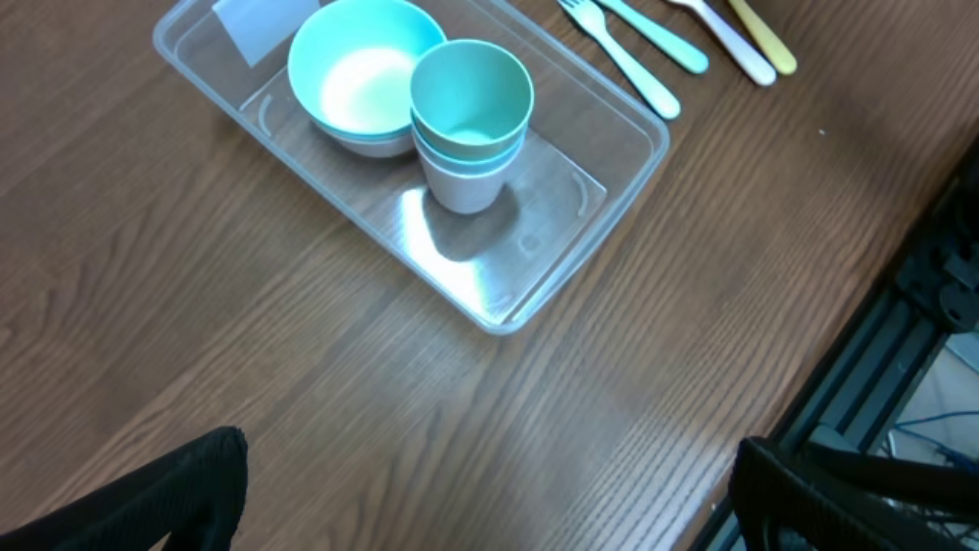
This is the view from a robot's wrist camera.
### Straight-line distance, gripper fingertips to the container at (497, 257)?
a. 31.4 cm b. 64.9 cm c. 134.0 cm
a

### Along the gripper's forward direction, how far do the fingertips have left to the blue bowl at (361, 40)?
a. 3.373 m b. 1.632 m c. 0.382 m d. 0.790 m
c

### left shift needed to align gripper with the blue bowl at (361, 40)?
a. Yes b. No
a

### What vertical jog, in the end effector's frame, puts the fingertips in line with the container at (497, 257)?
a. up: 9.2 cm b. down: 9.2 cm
b

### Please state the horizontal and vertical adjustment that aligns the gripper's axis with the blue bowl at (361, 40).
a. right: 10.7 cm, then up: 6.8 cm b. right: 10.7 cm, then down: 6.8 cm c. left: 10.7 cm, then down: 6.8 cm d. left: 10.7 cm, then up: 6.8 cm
d

